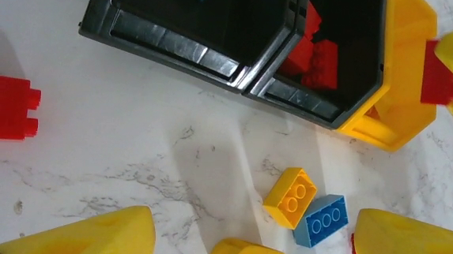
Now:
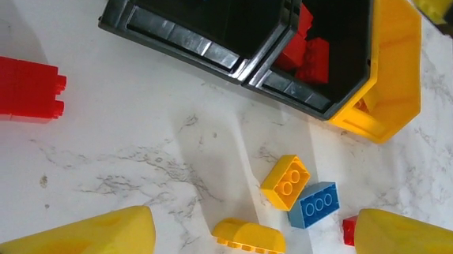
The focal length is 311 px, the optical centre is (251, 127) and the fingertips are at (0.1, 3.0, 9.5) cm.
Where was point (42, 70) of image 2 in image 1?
[11, 85]
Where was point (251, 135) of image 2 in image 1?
[254, 146]
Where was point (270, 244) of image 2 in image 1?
out of view
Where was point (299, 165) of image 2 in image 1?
[305, 178]
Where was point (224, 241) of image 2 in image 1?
out of view
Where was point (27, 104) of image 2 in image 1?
out of view
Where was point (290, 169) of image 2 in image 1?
[295, 184]
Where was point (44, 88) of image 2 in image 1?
[14, 105]
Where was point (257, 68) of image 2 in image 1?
[259, 75]
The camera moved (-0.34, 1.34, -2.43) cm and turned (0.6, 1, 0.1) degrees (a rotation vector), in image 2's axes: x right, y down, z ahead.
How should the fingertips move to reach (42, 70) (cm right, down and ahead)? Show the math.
Match in image 1: (11, 85)
Lens distortion: small
With the camera's turn undone = (11, 85) rotated by (-0.6, -1, -0.1) degrees = (2, 88)
Disparity in x = 2 − 42 = -40 px
Pixels from centre = 2 − 251 = -249 px
Depth = (focal length × move right − pixels from centre × move ahead) / disparity = (311 × (-0.34) − (-249) × (-2.43)) / (-40) = (-105.74 − 605.07) / (-40) = -710.81 / (-40) = 17.8 cm
Right of the camera ≈ -12.2 cm
Down from the camera ≈ -3.3 cm
Offset = (right, down, depth) − fingertips = (-12.2, -3.3, 17.8) − (0.1, 3.0, 9.5) = (-12.3, -6.3, 8.3) cm
Would the fingertips close on that exact spot? no
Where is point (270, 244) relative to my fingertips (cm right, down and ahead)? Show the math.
Match in image 1: out of view, so can't triangulate
Depth by eye ≈ 27.3 cm
Right of the camera = (x − centre x) × depth / focal length = (270 − 251) × 27.3 / 311 = 1.7 cm
Down from the camera = (y − centre y) × depth / focal length = (244 − 127) × 27.3 / 311 = 10.3 cm
Offset = (right, down, depth) − fingertips = (1.7, 10.3, 27.3) − (0.1, 3.0, 9.5) = (1.6, 7.3, 17.8) cm
Would the fingertips close on that exact spot? no
